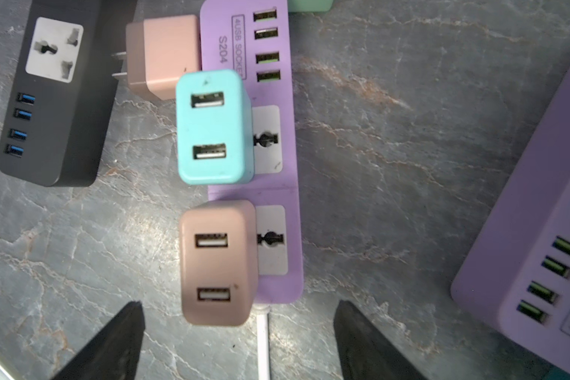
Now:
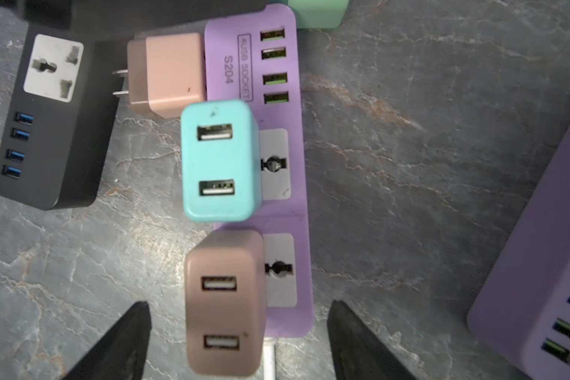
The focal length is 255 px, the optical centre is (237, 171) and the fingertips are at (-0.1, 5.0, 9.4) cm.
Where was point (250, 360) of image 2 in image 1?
[240, 310]
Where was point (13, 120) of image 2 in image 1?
[16, 101]
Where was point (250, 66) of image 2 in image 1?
[243, 46]
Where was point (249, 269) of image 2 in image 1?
[239, 227]
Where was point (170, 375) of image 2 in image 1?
[168, 346]
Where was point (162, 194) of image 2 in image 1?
[160, 173]
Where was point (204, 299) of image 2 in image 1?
[197, 255]
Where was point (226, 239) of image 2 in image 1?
[219, 204]
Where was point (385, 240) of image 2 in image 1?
[373, 215]
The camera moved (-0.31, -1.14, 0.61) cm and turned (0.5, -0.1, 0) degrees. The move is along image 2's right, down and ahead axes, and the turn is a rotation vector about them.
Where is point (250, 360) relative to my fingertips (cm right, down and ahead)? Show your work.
Same point in image 1: (240, 310)
Lens distortion: small
With the camera's turn undone = (240, 310) rotated by (-0.5, 0.1, 0) degrees = (240, 313)
Parallax in y = 313 - 360 = -47 px
Pixels from centre = 313 - 171 = 142 px
Depth = (focal length * move down - pixels from centre * move ahead) / parallax = (255 * (-1.14) - 142 * 0.61) / (-47) = (-290.7 - 86.62) / (-47) = -377.32 / (-47) = 8.0 cm
Right of the camera: about 0.4 cm
Down from the camera: about 5.6 cm
Offset = (right, down, depth) - fingertips = (0.4, 5.6, 8.0) - (-0.1, 5.0, 9.4) = (0.5, 0.6, -1.4) cm
Between the fingers? yes
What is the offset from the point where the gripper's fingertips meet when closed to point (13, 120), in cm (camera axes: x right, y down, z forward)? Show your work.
Same point in image 1: (16, 101)
Lens distortion: small
With the camera's turn undone = (16, 101) rotated by (-0.5, 0.1, 0) degrees = (17, 103)
Parallax in y = 103 - 120 = -17 px
Pixels from centre = 103 - 171 = -68 px
Depth = (focal length * move down - pixels from centre * move ahead) / parallax = (255 * (-1.14) - (-68) * 0.61) / (-17) = (-290.7 - (-41.48)) / (-17) = -249.22 / (-17) = 14.7 cm
Right of the camera: about -13.0 cm
Down from the camera: about -2.7 cm
Offset = (right, down, depth) - fingertips = (-13.0, -2.7, 14.7) - (-0.1, 5.0, 9.4) = (-12.9, -7.7, 5.3) cm
Between the fingers? no
